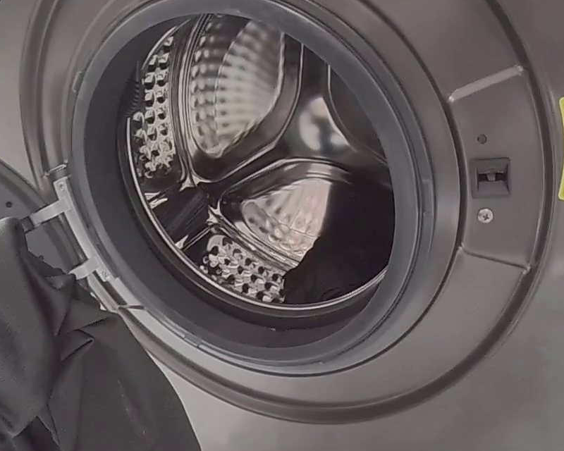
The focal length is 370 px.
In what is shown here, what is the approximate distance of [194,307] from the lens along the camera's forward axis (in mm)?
387

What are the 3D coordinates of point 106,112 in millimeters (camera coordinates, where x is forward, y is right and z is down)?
(318, -158, -112)

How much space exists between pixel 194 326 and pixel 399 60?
11.84 inches

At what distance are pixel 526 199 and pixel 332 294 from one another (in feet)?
0.953

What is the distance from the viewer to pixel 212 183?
636 mm

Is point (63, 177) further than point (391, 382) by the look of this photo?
Yes

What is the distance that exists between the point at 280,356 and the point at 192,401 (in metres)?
0.180

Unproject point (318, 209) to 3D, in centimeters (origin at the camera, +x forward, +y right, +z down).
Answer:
(56.1, 5.4, -2.4)

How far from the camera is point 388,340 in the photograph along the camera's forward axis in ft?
0.872

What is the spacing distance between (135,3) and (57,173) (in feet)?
0.681

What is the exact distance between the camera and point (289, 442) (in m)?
0.370

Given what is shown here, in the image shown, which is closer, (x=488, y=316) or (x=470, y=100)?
(x=470, y=100)

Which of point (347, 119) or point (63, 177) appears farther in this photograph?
point (347, 119)

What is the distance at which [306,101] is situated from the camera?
0.503 metres

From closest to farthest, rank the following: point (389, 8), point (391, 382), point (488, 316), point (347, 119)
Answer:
1. point (389, 8)
2. point (488, 316)
3. point (391, 382)
4. point (347, 119)

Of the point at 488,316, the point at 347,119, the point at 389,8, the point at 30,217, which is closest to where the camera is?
the point at 389,8

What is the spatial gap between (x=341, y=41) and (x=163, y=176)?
0.468m

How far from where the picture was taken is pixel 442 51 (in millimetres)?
184

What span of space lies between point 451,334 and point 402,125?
0.462ft

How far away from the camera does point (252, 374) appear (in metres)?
0.350

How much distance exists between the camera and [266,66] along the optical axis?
0.519m

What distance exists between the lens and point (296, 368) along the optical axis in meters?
0.319

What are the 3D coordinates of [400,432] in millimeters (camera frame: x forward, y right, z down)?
(292, 113, 175)
